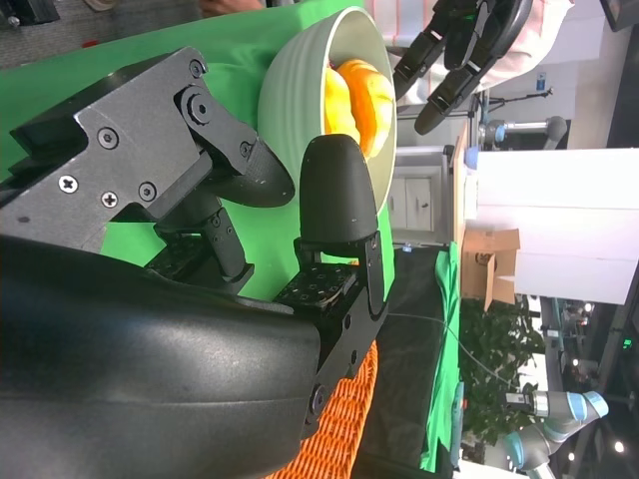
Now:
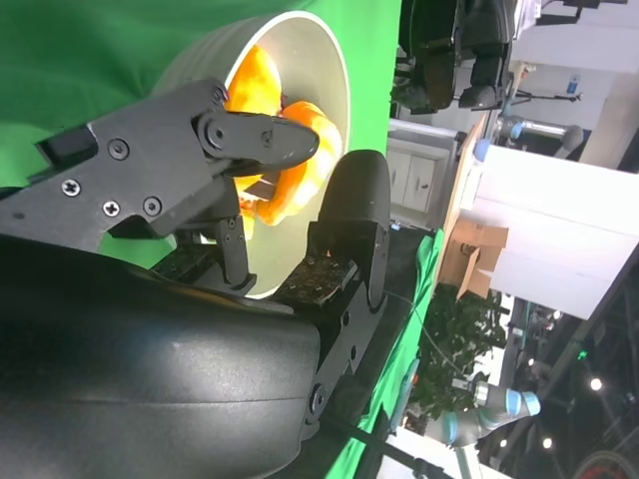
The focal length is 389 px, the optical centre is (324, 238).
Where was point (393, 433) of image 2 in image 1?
[456, 469]
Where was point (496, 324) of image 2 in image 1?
[530, 330]
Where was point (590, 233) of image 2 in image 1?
[601, 215]
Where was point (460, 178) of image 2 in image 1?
[458, 189]
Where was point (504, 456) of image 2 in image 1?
[577, 471]
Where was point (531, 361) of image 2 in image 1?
[576, 361]
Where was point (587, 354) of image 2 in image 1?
[632, 342]
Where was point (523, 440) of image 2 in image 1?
[592, 449]
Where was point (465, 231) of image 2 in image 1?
[476, 240]
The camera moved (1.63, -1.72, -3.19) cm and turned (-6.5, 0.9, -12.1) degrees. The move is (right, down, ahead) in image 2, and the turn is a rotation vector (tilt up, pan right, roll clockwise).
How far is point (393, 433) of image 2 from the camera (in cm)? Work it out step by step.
Same point in image 1: (456, 469)
Lens distortion: small
Without the rotation = (456, 469) rotated by (6.5, -0.9, 12.1) degrees = (398, 432)
Shift in x = 398 − 393 = 5 px, too small to triangulate
Depth by eye ≈ 183.6 cm
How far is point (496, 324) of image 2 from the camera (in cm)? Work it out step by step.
Same point in image 1: (530, 330)
Lens distortion: small
Without the rotation = (530, 330) rotated by (6.5, -0.9, 12.1) degrees = (499, 323)
Shift in x = 499 − 496 = 3 px, too small to triangulate
Depth by eye ≈ 474.0 cm
